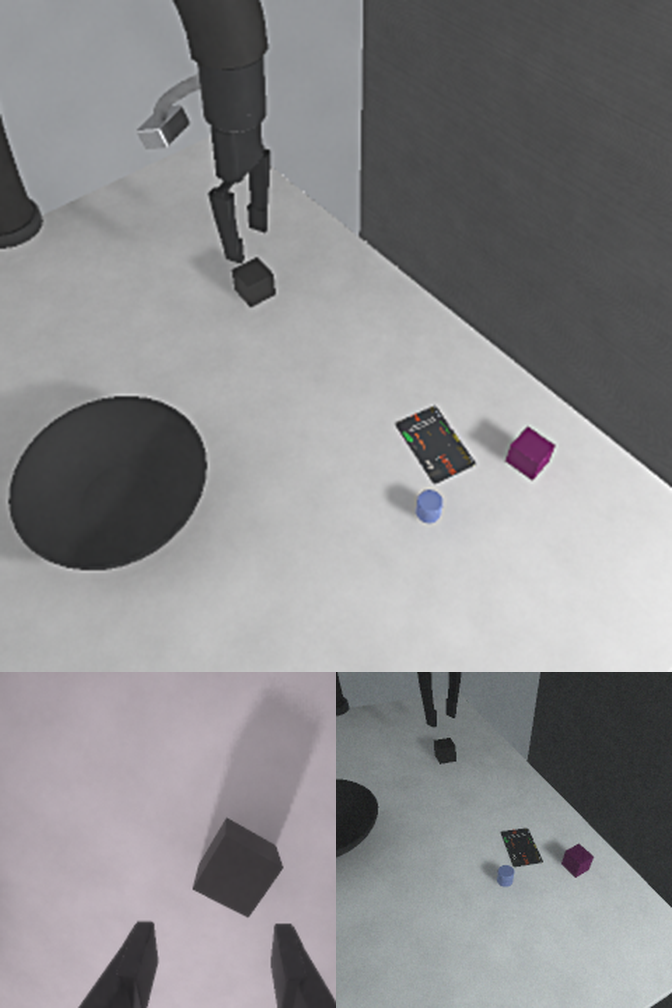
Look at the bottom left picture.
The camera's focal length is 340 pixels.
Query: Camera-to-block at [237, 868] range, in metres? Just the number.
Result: 0.186
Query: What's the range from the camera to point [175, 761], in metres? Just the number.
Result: 0.212
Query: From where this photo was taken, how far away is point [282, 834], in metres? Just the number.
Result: 0.214
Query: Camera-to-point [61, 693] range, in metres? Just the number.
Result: 0.211
